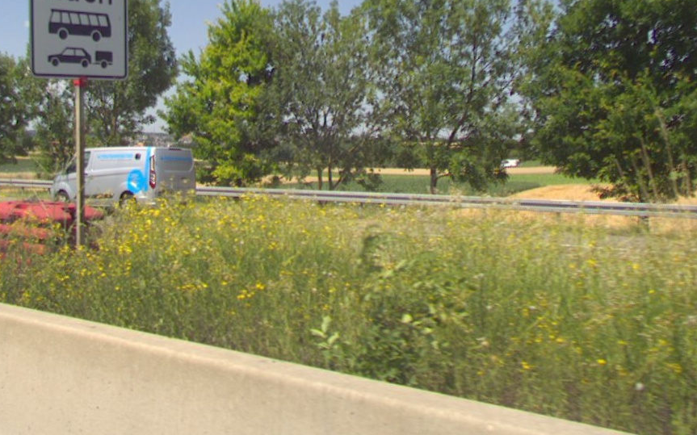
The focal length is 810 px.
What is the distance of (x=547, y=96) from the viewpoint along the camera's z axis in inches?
975

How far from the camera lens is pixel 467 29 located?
91.7 feet

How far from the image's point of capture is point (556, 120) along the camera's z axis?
26.1m

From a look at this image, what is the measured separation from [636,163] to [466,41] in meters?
6.25

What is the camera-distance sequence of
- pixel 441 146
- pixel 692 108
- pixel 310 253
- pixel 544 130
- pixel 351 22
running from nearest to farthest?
pixel 310 253
pixel 692 108
pixel 544 130
pixel 441 146
pixel 351 22

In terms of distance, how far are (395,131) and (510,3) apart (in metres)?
8.45

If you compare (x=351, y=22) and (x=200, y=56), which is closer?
(x=351, y=22)

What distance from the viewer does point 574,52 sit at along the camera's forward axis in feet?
78.7

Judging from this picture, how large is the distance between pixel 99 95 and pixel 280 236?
1992 centimetres

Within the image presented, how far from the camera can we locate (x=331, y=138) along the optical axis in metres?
30.9

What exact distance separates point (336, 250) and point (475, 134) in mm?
13413

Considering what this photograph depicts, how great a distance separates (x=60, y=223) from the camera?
7562 millimetres

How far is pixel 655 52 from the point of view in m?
22.4

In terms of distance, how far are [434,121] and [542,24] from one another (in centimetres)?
423

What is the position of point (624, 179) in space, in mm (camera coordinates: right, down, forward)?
(7208, -1040, 22829)

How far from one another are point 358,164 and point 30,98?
57.1ft

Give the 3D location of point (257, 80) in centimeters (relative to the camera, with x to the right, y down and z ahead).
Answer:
(-369, -539, 3225)

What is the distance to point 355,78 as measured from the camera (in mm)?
30294

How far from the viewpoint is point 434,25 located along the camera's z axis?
2572cm

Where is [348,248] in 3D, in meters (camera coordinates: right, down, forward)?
(-0.03, 0.55, 15.00)

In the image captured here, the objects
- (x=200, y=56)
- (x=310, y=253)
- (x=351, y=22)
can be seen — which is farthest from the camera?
(x=200, y=56)

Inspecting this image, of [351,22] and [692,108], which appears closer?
[692,108]

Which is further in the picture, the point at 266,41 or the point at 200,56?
the point at 200,56
